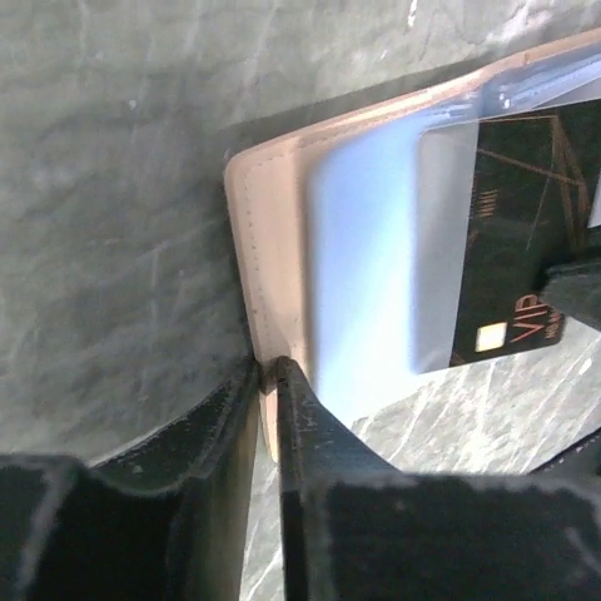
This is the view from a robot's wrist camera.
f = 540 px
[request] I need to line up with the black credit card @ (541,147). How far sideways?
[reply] right 7.4 centimetres
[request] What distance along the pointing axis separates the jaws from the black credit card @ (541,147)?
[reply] 4.4 centimetres
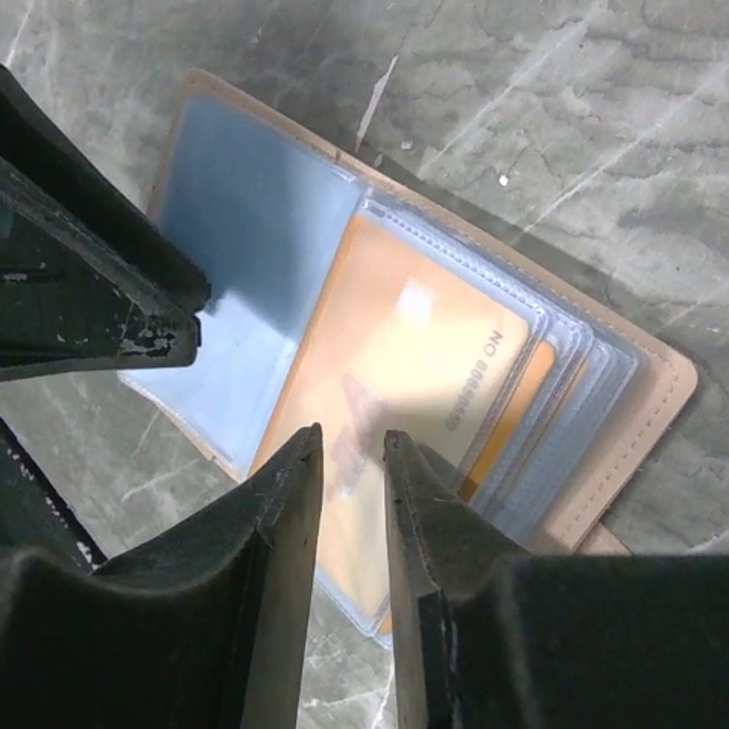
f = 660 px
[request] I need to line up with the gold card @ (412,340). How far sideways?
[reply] right 1.3 centimetres
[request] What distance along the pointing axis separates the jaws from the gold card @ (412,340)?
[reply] 1.7 centimetres
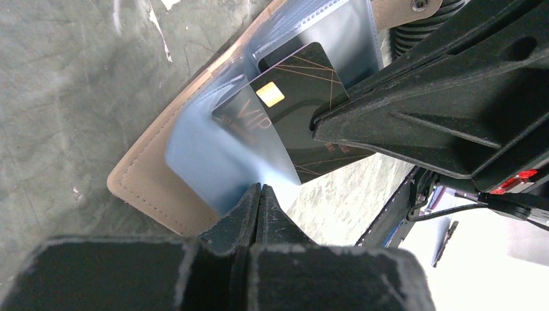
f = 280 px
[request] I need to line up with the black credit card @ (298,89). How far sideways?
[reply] right 1.7 centimetres
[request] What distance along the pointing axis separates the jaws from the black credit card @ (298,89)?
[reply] 2.2 centimetres
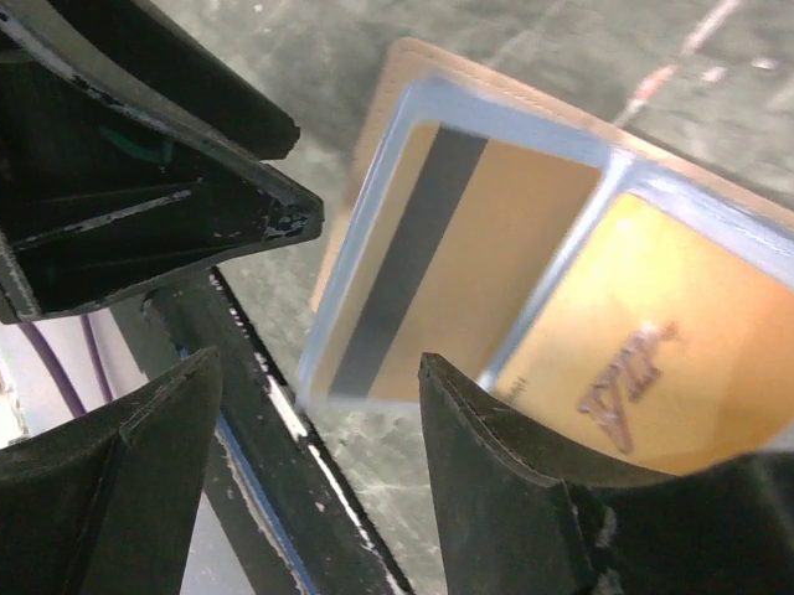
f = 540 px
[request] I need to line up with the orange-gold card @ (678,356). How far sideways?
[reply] right 8.0 centimetres
